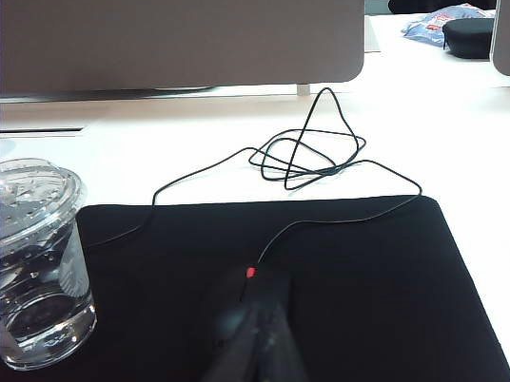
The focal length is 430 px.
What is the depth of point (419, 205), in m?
0.41
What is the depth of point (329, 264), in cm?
34.6
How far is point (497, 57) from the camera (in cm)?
68.2
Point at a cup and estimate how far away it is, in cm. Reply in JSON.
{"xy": [47, 304], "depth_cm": 26.1}
